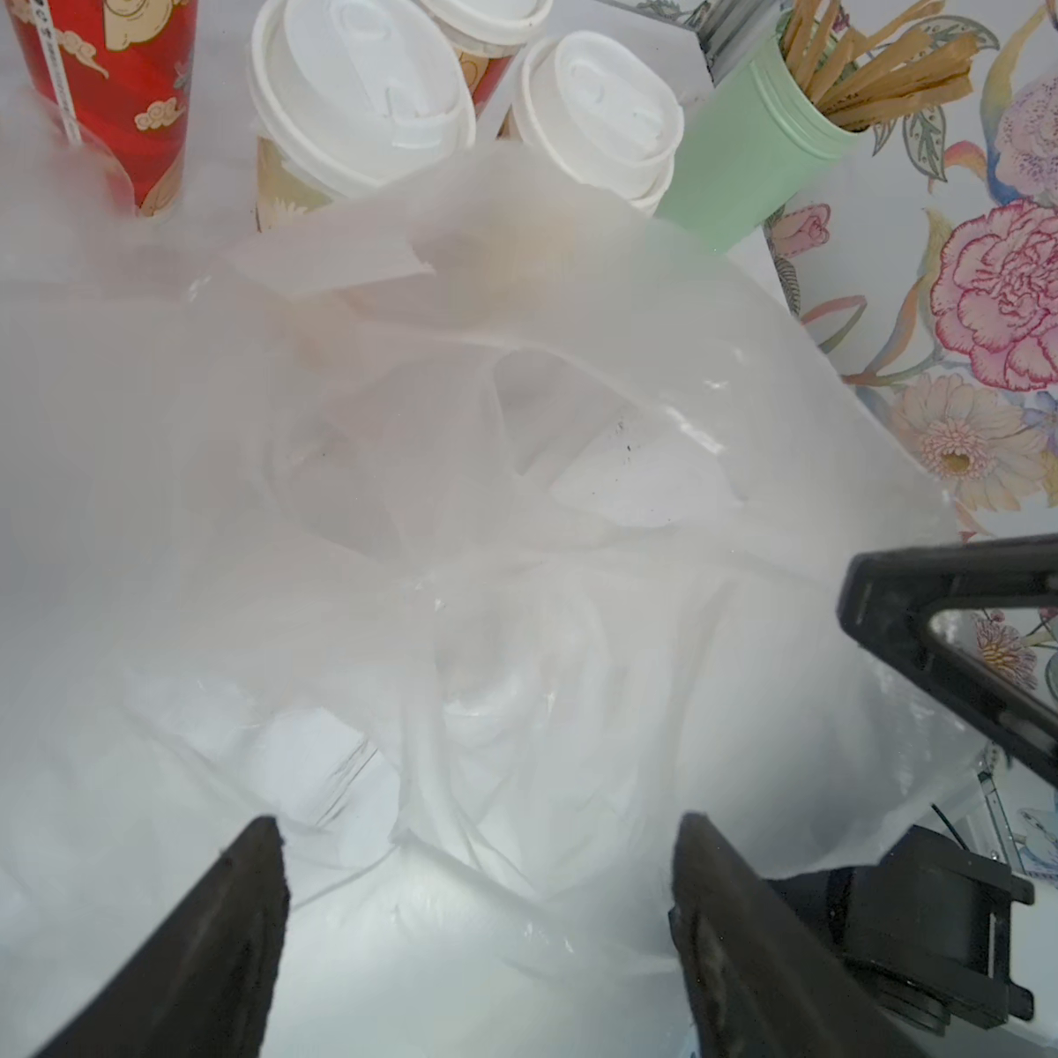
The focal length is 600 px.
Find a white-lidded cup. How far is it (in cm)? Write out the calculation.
Pixel: (599, 112)
Opposite edges: (518, 71), (676, 150)
Span in pixels = √((676 − 518)² + (150 − 71)²) = 177 px
Real span ≈ 8.1 cm
Distance from the camera = focal length × real span ÷ span in pixels = 600 × 8.1 ÷ 177 = 27.5 cm
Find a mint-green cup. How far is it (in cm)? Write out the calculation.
Pixel: (757, 145)
Opposite edges: (701, 107), (786, 201)
Span in pixels = √((786 − 701)² + (201 − 107)²) = 127 px
Real span ≈ 9.6 cm
Distance from the camera = focal length × real span ÷ span in pixels = 600 × 9.6 ÷ 127 = 45.4 cm
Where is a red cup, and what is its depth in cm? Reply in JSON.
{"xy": [111, 71], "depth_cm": 25.3}
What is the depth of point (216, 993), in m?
0.073
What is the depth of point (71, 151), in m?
0.296
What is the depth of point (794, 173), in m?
0.449
